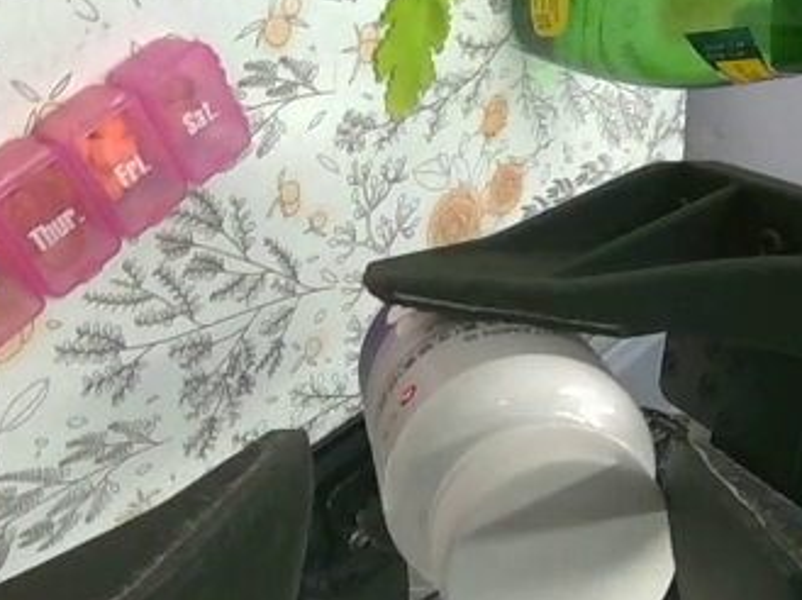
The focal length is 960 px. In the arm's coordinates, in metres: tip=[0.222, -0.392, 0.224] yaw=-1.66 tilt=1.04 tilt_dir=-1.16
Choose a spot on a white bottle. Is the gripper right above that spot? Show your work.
White bottle: pixel (522, 498)
Going straight down, the gripper lands at: (486, 458)
Offset right in the picture: about -0.004 m
Offset up in the picture: about -0.002 m
Picture right, in the arm's axes = (cos(yaw), sin(yaw)) = (cos(-1.66), sin(-1.66)) = (-0.089, -0.996)
Picture up, in the arm's axes = (-sin(yaw), cos(yaw)) = (0.996, -0.089)
Move = offset right * picture right + offset up * picture up = -0.004 * (-0.089, -0.996) + (-0.002) * (0.996, -0.089) = (-0.002, 0.004) m
New position = tip + move = (0.222, -0.392) + (-0.002, 0.004) = (0.220, -0.388) m
Distance to move = sqrt((-0.002)^2 + 0.004^2) = 0.004 m
Lined up (within 0.02 m)? 0.004 < 0.02, so yes
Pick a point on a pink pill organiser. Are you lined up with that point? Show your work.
Pink pill organiser: pixel (176, 79)
Going straight down, the gripper lands at: (486, 458)
Offset right in the picture: about 0.085 m, ignoring height (the point only appears left of the landing spot because of the viewpoint)
Offset up in the picture: about 0.027 m
Picture right, in the arm's axes = (cos(yaw), sin(yaw)) = (cos(-1.66), sin(-1.66)) = (-0.089, -0.996)
Picture up, in the arm's axes = (-sin(yaw), cos(yaw)) = (0.996, -0.089)
Move = offset right * picture right + offset up * picture up = 0.085 * (-0.089, -0.996) + 0.027 * (0.996, -0.089) = (0.019, -0.087) m
New position = tip + move = (0.222, -0.392) + (0.019, -0.087) = (0.241, -0.479) m
Distance to move = sqrt(0.019^2 + (-0.087)^2) = 0.089 m
Lined up (within 0.02 m)? 0.089 >= 0.02, so no
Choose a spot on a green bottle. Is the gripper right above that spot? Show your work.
Green bottle: pixel (630, 3)
Going straight down, the gripper lands at: (486, 458)
Offset right in the picture: about 0.277 m
Offset up in the picture: about 0.035 m
Picture right, in the arm's axes = (cos(yaw), sin(yaw)) = (cos(-1.66), sin(-1.66)) = (-0.089, -0.996)
Picture up, in the arm's axes = (-sin(yaw), cos(yaw)) = (0.996, -0.089)
Move = offset right * picture right + offset up * picture up = 0.277 * (-0.089, -0.996) + 0.035 * (0.996, -0.089) = (0.010, -0.279) m
New position = tip + move = (0.222, -0.392) + (0.010, -0.279) = (0.232, -0.671) m
Distance to move = sqrt(0.010^2 + (-0.279)^2) = 0.279 m
Lined up (within 0.02 m)? 0.279 >= 0.02, so no
